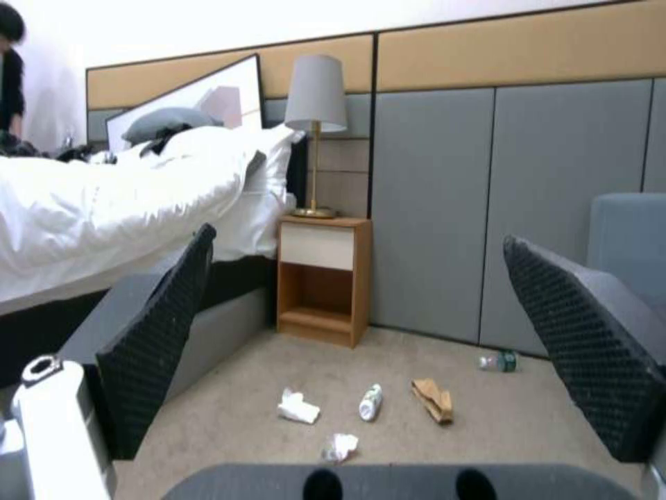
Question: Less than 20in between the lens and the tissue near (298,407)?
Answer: Nope

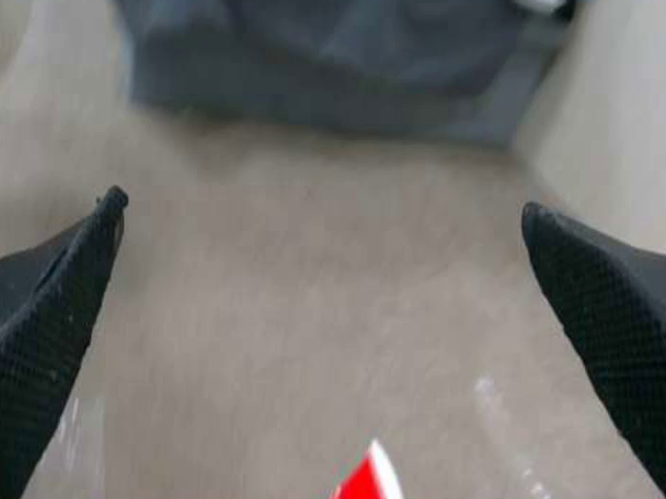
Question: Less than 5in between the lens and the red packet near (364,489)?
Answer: Nope

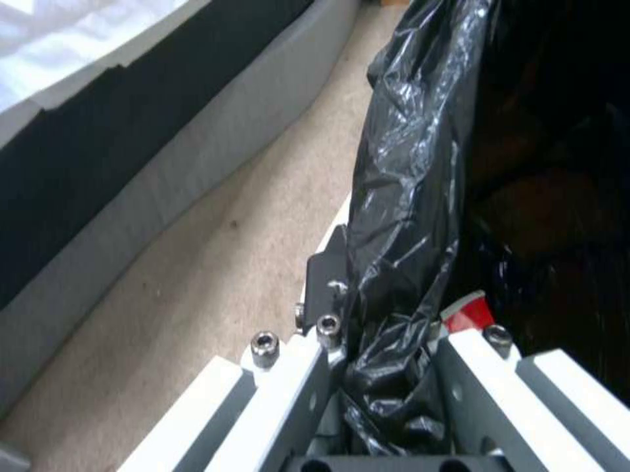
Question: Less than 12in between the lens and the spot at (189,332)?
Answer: Nope

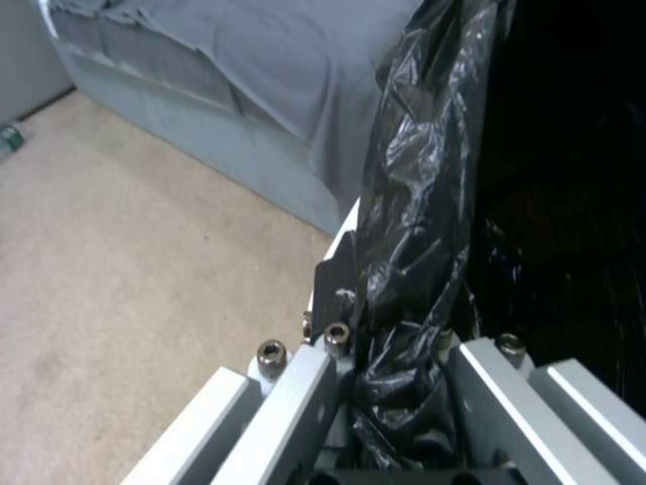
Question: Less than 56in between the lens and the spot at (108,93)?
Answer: Yep

